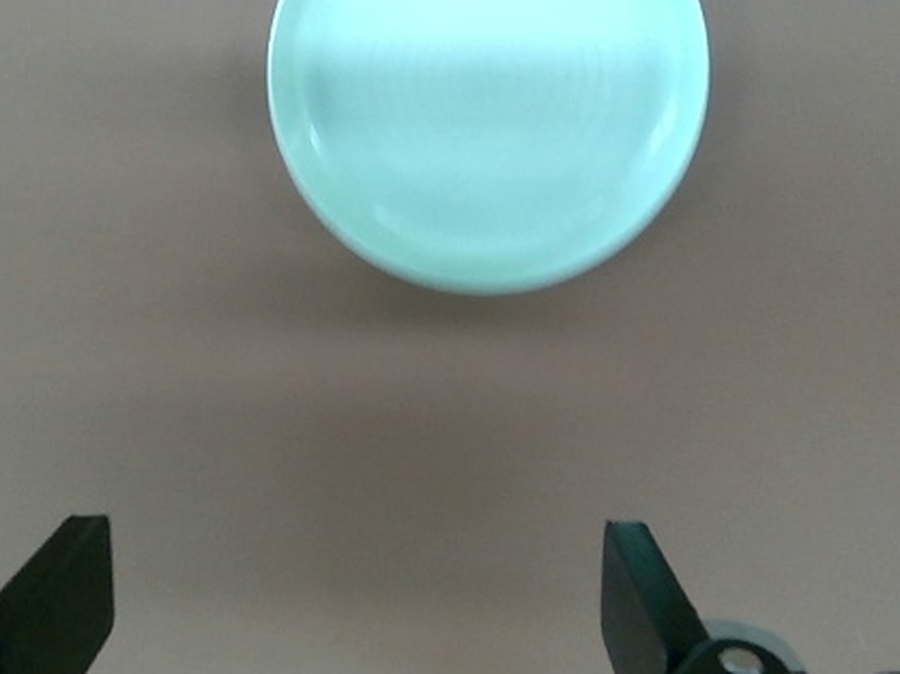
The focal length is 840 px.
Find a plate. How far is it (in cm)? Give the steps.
Location: (488, 65)
Endpoints: (267, 70), (707, 70)
Apparent size = 707 − 267 = 440 px
Physical size ≈ 18.6 cm
Distance from the camera = focal length × physical size / apparent size = 840 × 18.6 / 440 = 35.5 cm
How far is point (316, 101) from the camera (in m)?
0.37
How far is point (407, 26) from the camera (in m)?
0.36
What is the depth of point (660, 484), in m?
0.43
